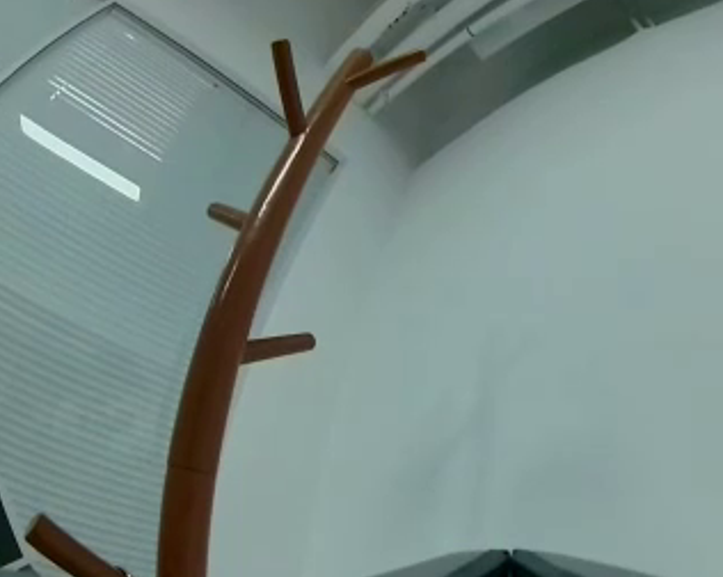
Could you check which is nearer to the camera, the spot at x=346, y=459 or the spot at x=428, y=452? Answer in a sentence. Depth-wise, of the spot at x=346, y=459 and the spot at x=428, y=452, the nearer is the spot at x=428, y=452.
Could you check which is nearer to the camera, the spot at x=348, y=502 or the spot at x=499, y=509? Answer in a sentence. Depth-wise, of the spot at x=348, y=502 and the spot at x=499, y=509, the nearer is the spot at x=499, y=509.
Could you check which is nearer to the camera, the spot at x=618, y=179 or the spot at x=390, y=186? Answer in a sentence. Depth-wise, of the spot at x=618, y=179 and the spot at x=390, y=186, the nearer is the spot at x=618, y=179.
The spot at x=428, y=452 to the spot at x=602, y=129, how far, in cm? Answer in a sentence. The spot at x=428, y=452 and the spot at x=602, y=129 sit about 76.3 cm from each other.
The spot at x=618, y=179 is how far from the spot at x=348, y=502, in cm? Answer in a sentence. From the spot at x=348, y=502 to the spot at x=618, y=179 it is 83.8 cm.
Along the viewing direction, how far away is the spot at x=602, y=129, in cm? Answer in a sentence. The distance from the camera to the spot at x=602, y=129 is 62.6 cm.
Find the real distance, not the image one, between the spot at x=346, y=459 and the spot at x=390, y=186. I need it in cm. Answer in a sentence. The distance from the spot at x=346, y=459 to the spot at x=390, y=186 is 90.7 cm.
